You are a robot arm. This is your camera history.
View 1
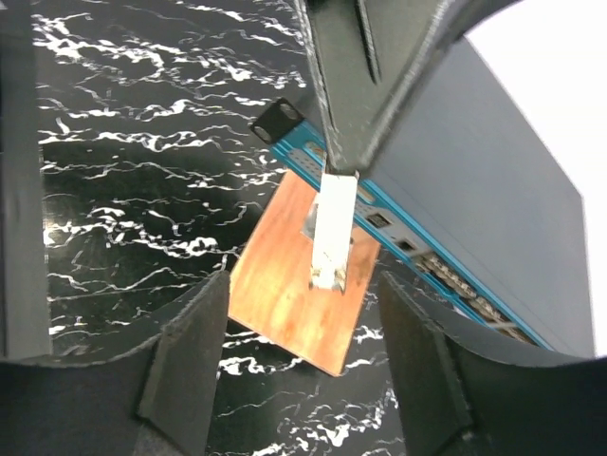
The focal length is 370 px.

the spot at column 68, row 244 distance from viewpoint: 17.1 inches
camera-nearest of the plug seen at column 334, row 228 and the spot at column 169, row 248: the plug seen at column 334, row 228
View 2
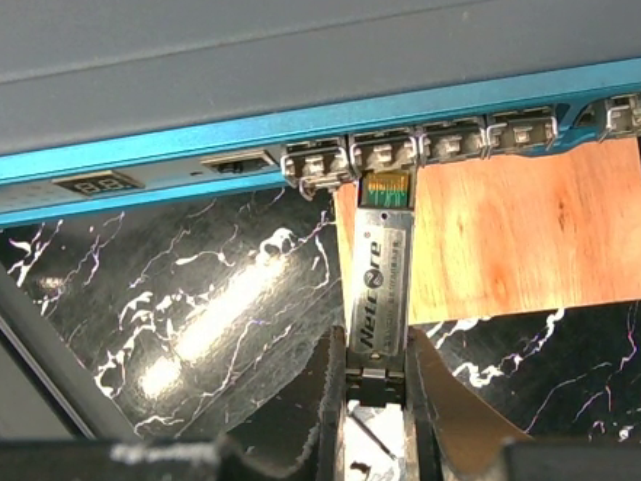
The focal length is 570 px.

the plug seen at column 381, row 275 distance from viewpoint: 5.0 inches
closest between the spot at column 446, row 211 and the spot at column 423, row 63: the spot at column 423, row 63
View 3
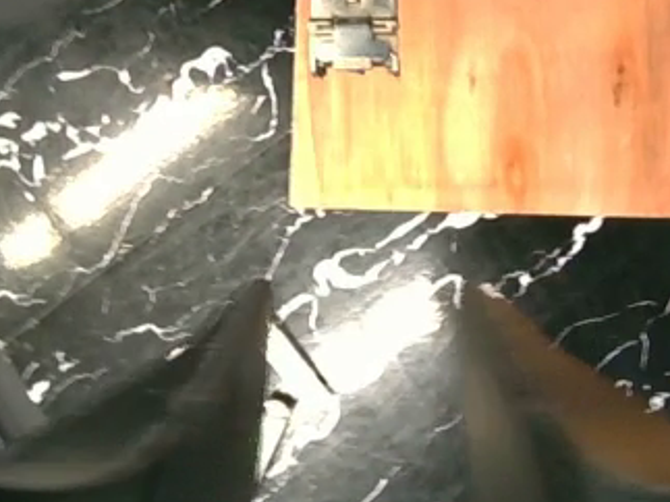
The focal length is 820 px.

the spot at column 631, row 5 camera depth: 15.1 inches
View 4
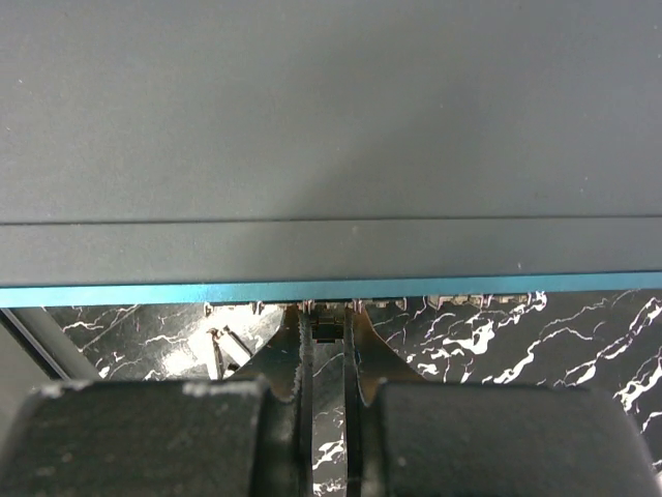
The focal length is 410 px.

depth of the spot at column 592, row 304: 17.4 inches
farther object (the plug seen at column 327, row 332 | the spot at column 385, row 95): the plug seen at column 327, row 332
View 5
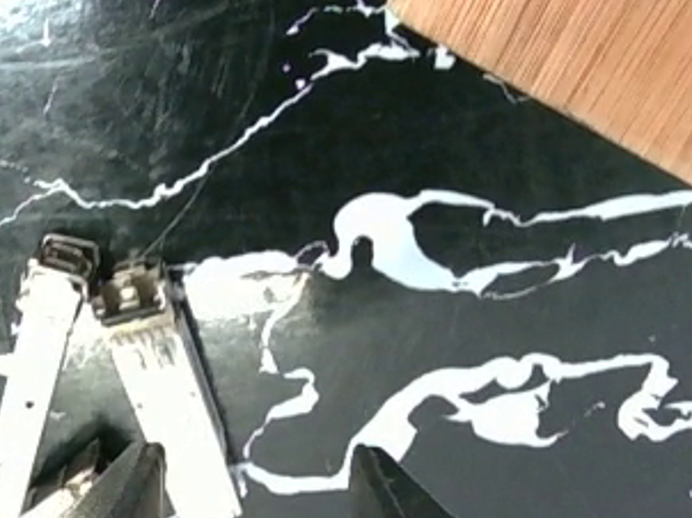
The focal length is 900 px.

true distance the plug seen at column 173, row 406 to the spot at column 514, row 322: 2.7 inches
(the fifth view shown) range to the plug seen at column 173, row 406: 6.5 inches
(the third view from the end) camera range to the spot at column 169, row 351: 17.7 inches
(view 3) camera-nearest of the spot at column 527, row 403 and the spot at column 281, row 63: the spot at column 527, row 403
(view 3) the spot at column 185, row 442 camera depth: 3.2 inches
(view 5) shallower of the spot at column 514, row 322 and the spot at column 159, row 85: the spot at column 159, row 85
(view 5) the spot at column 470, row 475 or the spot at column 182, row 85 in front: the spot at column 182, row 85
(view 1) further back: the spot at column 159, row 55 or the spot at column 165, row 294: the spot at column 159, row 55
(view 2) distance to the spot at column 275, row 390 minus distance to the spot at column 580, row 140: 12.2 inches
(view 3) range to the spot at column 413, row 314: 16.7 inches
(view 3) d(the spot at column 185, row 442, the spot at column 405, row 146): 13.3 inches
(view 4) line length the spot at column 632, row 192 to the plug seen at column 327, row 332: 3.9 inches
